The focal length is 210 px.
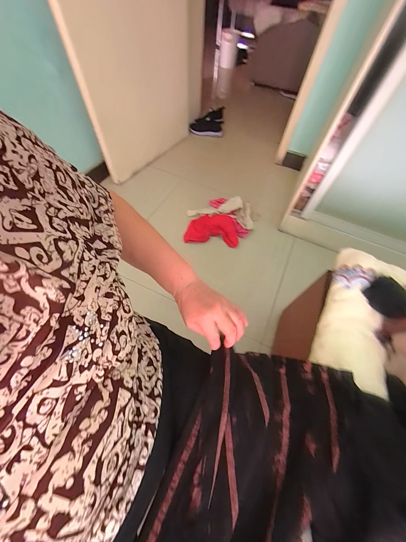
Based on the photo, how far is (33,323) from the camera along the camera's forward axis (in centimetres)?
15.3

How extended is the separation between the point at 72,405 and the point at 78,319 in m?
0.066

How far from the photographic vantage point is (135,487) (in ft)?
0.749

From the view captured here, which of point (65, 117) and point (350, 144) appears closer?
point (350, 144)

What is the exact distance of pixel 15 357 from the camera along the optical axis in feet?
0.473

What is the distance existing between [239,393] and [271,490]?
4.61 inches

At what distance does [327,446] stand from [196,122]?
1.949 m

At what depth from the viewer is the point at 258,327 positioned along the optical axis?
0.865m

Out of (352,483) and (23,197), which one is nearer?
(23,197)

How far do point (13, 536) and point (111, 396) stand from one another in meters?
0.091

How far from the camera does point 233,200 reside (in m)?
1.168

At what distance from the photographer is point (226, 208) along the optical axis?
1184 millimetres

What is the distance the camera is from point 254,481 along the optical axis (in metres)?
0.284

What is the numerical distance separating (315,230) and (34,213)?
121.4 centimetres

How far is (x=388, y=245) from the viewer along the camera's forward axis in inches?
39.42

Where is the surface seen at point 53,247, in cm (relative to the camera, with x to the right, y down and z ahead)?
(-12.8, -2.0, 17.8)

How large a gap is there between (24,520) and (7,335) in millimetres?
125

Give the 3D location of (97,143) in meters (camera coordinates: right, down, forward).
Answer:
(-0.562, -0.682, 1.111)

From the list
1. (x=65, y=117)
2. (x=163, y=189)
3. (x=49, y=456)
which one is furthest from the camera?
(x=163, y=189)

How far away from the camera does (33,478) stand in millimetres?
148

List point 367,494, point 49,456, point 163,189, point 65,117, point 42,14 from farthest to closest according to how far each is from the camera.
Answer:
point 163,189 > point 65,117 > point 42,14 > point 367,494 > point 49,456

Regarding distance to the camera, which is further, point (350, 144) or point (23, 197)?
point (350, 144)

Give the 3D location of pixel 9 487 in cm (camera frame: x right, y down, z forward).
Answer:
(-12.6, 14.1, 13.5)
